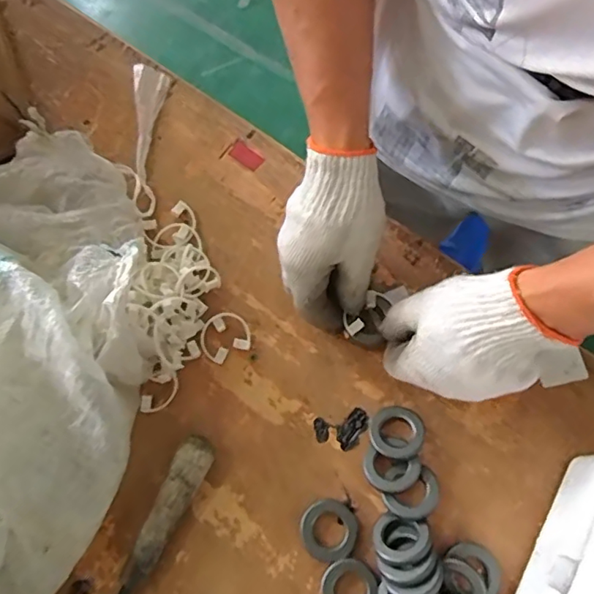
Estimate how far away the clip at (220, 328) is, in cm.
47.0
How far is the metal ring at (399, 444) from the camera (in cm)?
43.3
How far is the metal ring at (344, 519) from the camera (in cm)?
41.9
